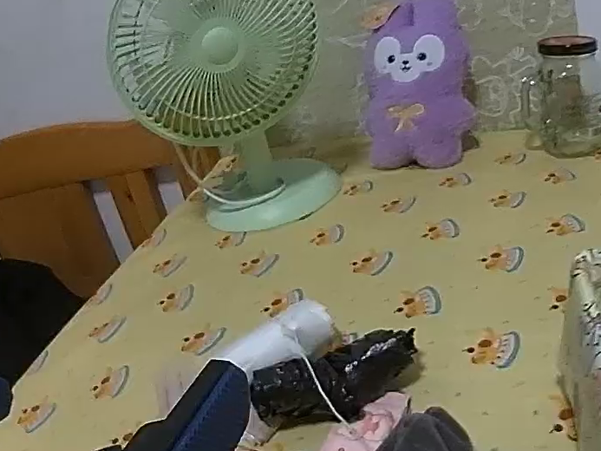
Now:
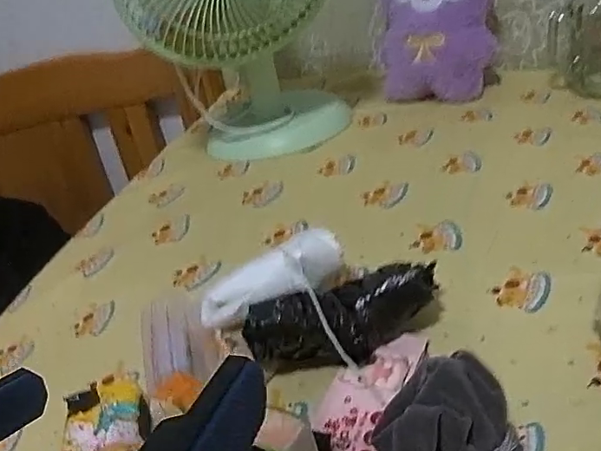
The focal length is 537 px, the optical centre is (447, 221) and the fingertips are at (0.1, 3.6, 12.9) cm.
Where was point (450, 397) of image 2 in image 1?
[423, 447]
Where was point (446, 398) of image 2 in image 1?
[419, 448]
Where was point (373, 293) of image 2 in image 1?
[360, 359]
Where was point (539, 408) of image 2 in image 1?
out of view
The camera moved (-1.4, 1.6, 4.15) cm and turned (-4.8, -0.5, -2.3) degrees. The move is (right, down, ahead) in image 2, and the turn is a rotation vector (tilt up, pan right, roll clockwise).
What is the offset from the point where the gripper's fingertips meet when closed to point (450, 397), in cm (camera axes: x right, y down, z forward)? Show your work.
In image 1: (423, 447)
Lens distortion: too large to triangulate
Depth by eye: about 19.6 cm
Right of the camera: about 0.1 cm
Down from the camera: about 6.7 cm
Offset = (right, down, depth) - fingertips = (0.1, 6.7, 19.6) - (0.1, 3.6, 12.9) = (0.0, 3.1, 6.7) cm
Between the fingers? no
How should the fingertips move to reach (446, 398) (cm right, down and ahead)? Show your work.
In image 1: (419, 448)
Lens distortion: too large to triangulate
Depth by eye: about 19.6 cm
Right of the camera: about 0.0 cm
Down from the camera: about 6.7 cm
Offset = (right, down, depth) - fingertips = (0.0, 6.7, 19.6) - (0.1, 3.6, 12.9) = (-0.1, 3.1, 6.7) cm
Between the fingers? no
